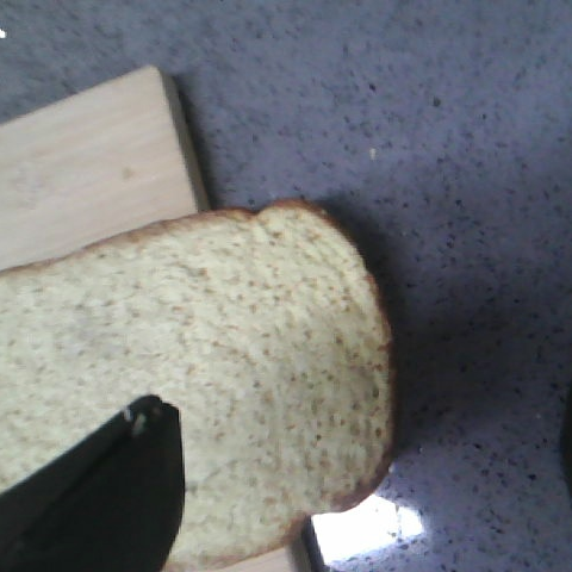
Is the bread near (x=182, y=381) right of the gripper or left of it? left
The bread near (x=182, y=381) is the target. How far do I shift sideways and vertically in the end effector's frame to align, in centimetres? left by 6.1 / down by 3.2
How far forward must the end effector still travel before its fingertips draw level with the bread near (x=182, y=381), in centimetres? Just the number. 7.2
